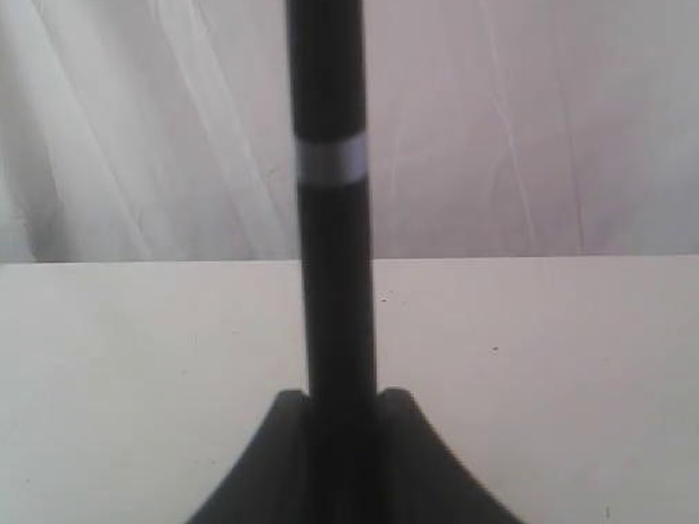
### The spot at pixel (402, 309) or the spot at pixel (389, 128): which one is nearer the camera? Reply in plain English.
Between the spot at pixel (402, 309) and the spot at pixel (389, 128), the one more in the foreground is the spot at pixel (402, 309).

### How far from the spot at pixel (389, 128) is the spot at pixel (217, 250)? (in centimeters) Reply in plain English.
Straight-line distance, the spot at pixel (217, 250) to the spot at pixel (389, 128): 35.4 cm.

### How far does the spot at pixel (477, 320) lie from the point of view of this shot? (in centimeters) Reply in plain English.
The spot at pixel (477, 320) has a depth from the camera of 55.3 cm.

